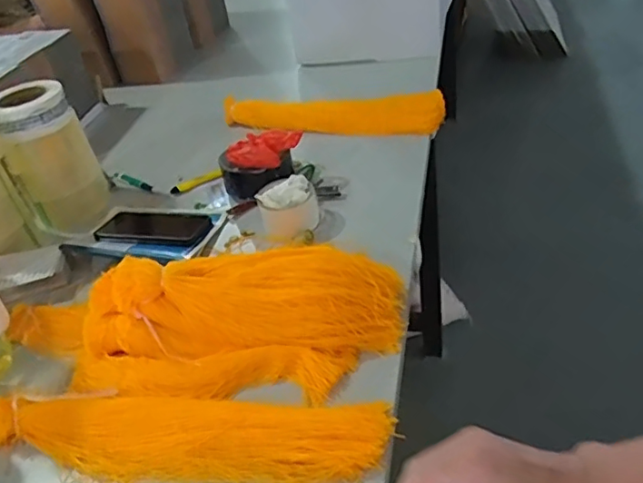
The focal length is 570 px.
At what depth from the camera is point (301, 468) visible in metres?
0.525

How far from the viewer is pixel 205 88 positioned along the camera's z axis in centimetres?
131.1

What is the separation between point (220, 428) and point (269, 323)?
0.120m

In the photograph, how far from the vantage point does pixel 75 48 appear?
120.5 cm

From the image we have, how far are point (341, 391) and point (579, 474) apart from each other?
27.4 cm

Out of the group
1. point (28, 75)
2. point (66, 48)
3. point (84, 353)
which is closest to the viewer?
point (84, 353)

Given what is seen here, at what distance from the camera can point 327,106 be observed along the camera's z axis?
1.053 metres

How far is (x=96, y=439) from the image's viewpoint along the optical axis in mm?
575

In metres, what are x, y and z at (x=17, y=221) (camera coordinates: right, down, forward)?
(-0.449, -0.029, 0.845)

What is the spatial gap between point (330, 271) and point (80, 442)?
12.28 inches

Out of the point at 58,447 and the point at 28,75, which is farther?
the point at 28,75

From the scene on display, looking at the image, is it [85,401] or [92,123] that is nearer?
[85,401]

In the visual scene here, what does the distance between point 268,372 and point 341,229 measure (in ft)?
0.869

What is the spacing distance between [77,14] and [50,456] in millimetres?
1038

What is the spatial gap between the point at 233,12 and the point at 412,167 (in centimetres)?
149.2

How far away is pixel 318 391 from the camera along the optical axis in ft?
1.941

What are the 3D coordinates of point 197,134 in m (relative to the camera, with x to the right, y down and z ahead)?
(-0.286, -0.246, 1.316)

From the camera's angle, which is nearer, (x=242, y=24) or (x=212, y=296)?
(x=212, y=296)

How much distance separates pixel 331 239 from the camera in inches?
31.56

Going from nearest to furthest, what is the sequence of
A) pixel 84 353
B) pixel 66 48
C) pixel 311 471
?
pixel 311 471 → pixel 84 353 → pixel 66 48

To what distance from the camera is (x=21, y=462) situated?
23.09 inches

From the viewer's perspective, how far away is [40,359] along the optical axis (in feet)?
2.261

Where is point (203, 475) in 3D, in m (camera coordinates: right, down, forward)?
(-0.110, 0.219, 0.536)
